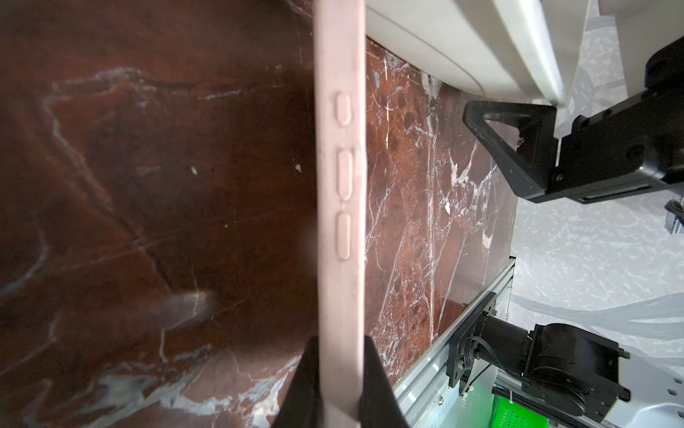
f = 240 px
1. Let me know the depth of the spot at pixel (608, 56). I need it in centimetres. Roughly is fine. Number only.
47
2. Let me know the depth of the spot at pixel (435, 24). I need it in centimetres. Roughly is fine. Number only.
10
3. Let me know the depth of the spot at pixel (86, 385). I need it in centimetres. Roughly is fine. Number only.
7
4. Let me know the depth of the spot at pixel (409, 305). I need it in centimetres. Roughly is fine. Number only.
22
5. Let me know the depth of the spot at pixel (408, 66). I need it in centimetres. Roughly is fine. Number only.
17
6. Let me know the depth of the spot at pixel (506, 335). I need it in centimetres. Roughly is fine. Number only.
34
